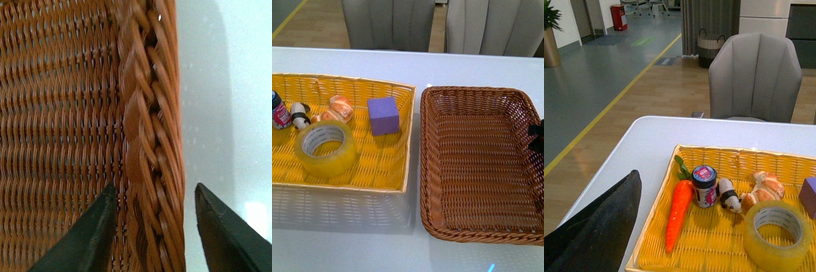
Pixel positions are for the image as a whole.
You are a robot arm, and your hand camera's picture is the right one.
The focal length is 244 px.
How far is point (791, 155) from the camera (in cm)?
55.1
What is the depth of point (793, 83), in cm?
100.1
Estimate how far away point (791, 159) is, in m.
0.552
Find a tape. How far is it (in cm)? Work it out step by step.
Location: (772, 255)
Edges: (743, 236), (812, 236)
Apparent size = 812 − 743 = 69 px
Real size ≈ 11.1 cm
Distance from the camera = focal length × real size ÷ apparent size = 244 × 11.1 ÷ 69 = 39.3 cm
